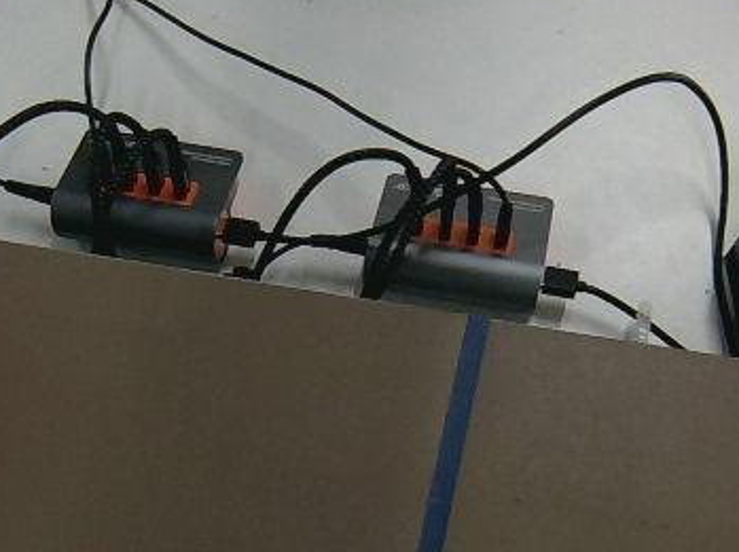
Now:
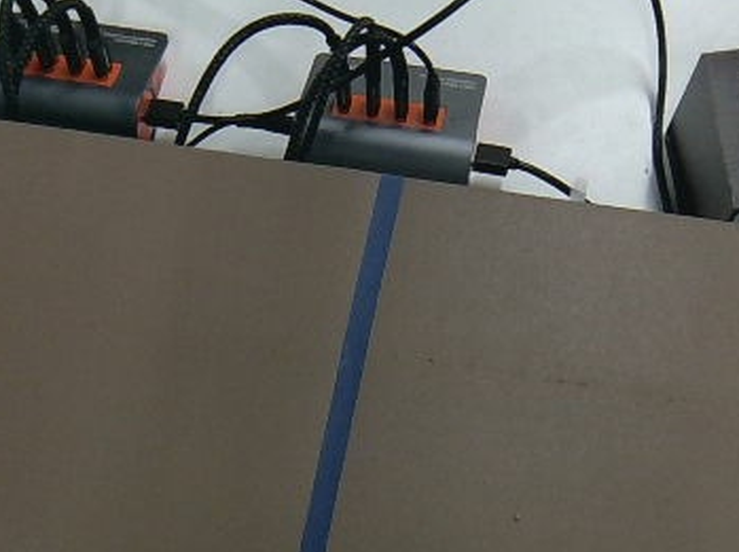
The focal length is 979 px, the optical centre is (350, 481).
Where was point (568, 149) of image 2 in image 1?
[631, 269]
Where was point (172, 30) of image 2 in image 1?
[246, 148]
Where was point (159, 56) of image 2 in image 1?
[235, 174]
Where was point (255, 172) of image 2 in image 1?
[347, 312]
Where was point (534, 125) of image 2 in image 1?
[598, 246]
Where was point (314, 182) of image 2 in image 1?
[404, 325]
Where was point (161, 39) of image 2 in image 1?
[237, 157]
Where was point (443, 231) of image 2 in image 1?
[527, 373]
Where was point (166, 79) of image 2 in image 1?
[240, 196]
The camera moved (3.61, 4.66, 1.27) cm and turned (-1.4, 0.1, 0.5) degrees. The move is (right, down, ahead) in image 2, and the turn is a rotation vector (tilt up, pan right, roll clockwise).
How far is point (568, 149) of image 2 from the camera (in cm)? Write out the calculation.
Match in image 1: (631, 269)
Lens distortion: small
Without the rotation = (631, 269) rotated by (1.4, -0.1, -0.5) degrees = (629, 241)
Parallax in y = 241 - 149 = 92 px
Pixels from centre = 241 - 481 = -240 px
Depth = (focal length × move down - pixels from centre × move ahead) / parallax = (979 × 4.66 - (-240) × 1.27) / 92 = (4562.14 - (-304.8)) / 92 = 4866.94 / 92 = 52.9 cm
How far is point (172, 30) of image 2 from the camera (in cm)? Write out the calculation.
Match in image 1: (246, 148)
Lens distortion: small
Without the rotation = (246, 148) rotated by (1.4, -0.1, -0.5) degrees = (240, 122)
Parallax in y = 122 - 30 = 92 px
Pixels from centre = 122 - 481 = -359 px
Depth = (focal length × move down - pixels from centre × move ahead) / parallax = (979 × 4.66 - (-359) × 1.27) / 92 = (4562.14 - (-455.93)) / 92 = 5018.07 / 92 = 54.5 cm
